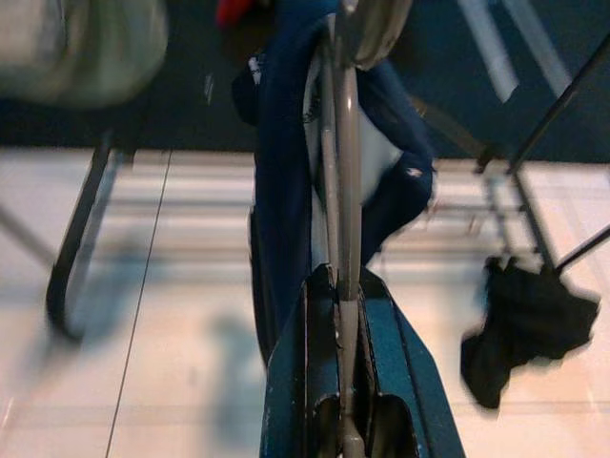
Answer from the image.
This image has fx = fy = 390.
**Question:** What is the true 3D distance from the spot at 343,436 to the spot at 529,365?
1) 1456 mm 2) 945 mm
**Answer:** 2

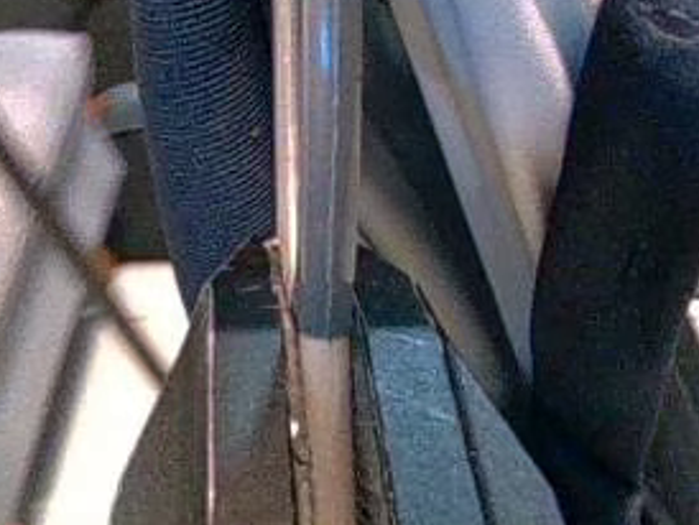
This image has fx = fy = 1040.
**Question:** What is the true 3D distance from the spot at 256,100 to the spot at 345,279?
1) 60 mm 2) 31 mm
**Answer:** 2

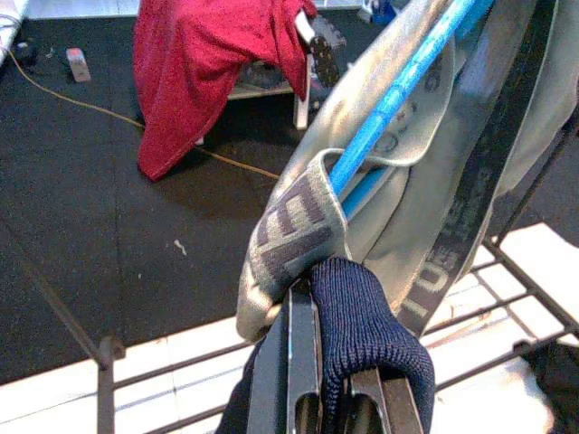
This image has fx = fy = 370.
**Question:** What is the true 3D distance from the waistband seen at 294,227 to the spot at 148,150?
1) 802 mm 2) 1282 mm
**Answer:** 2

